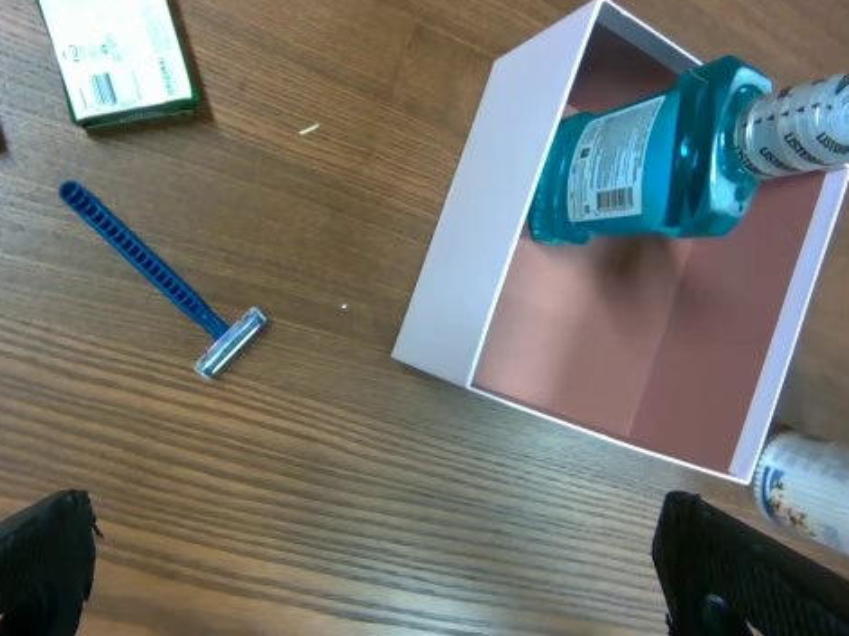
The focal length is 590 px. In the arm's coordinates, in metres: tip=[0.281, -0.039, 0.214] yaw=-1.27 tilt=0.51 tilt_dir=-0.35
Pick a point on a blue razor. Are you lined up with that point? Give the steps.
Blue razor: pixel (235, 337)
Spot straight below the gripper: (237, 355)
Error right in the image ≈ -0.001 m
Error up in the image ≈ 0.009 m
Image right, in the arm's axes = (cos(yaw), sin(yaw)) = (cos(-1.27), sin(-1.27)) = (0.296, -0.955)
Image up, in the arm's axes = (-sin(yaw), cos(yaw)) = (0.955, 0.296)
Move = error right × image right + error up × image up = -0.001 × (0.296, -0.955) + 0.009 × (0.955, 0.296) = (0.008, 0.004) m
Target = tip + move = (0.281, -0.039) + (0.008, 0.004) = (0.289, -0.035) m
Length of the move = √(0.008² + 0.004²) = 0.009 m
Lined up (within 0.02 m)? 0.009 < 0.02, so yes
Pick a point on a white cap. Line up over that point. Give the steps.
White cap: pixel (806, 128)
Spot straight below the gripper: (237, 355)
Error right in the image ≈ 0.182 m
Error up in the image ≈ 0.095 m
Image right, in the arm's axes = (cos(yaw), sin(yaw)) = (cos(-1.27), sin(-1.27)) = (0.296, -0.955)
Image up, in the arm's axes = (-sin(yaw), cos(yaw)) = (0.955, 0.296)
Move = error right × image right + error up × image up = 0.182 × (0.296, -0.955) + 0.095 × (0.955, 0.296) = (0.145, -0.146) m
Target = tip + move = (0.281, -0.039) + (0.145, -0.146) = (0.426, -0.185) m
Length of the move = √(0.145² + (-0.146)²) = 0.206 m
Already lined up (within 0.02 m)? 0.206 ≥ 0.02, so no
